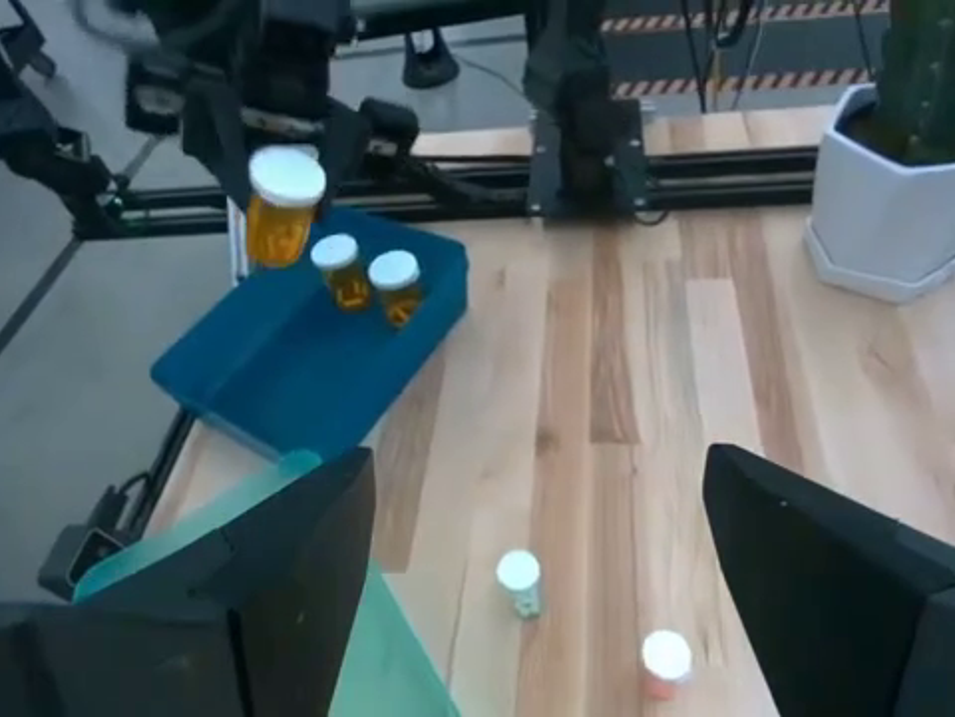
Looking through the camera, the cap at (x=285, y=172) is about 39.3 centimeters away.
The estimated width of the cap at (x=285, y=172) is 4.5 centimeters.
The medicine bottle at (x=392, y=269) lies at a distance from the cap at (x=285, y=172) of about 21.0 centimeters.
